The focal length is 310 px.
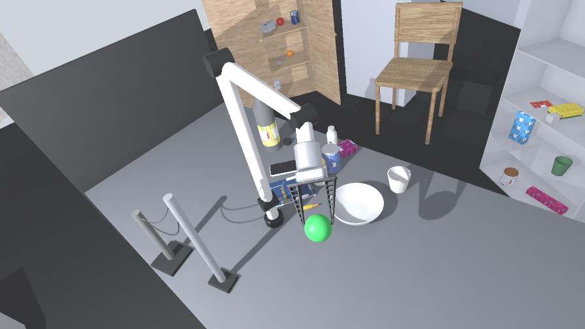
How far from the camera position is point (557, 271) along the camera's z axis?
86.0 centimetres

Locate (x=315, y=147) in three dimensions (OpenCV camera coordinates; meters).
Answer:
(0.055, -0.042, 0.741)

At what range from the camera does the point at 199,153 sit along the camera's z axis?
5.230 ft

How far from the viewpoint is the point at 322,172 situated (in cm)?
73.2

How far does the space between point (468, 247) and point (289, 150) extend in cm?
83.7

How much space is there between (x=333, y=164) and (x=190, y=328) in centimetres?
112.6

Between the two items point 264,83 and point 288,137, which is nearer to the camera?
point 264,83

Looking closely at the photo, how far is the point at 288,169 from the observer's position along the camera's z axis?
1367 millimetres

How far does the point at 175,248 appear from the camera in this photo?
3.747 feet

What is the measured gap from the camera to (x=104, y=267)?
1.948m

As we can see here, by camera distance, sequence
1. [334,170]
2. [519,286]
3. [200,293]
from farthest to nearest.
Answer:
[334,170] > [200,293] > [519,286]

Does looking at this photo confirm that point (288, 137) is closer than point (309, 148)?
No

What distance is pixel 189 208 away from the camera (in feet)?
4.290

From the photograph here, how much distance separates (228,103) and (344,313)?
673 millimetres

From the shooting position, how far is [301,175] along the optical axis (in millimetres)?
749

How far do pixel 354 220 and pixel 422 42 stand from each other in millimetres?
1694

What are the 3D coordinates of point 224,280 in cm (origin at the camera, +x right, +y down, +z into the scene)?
(-22.4, 38.0, 100.3)
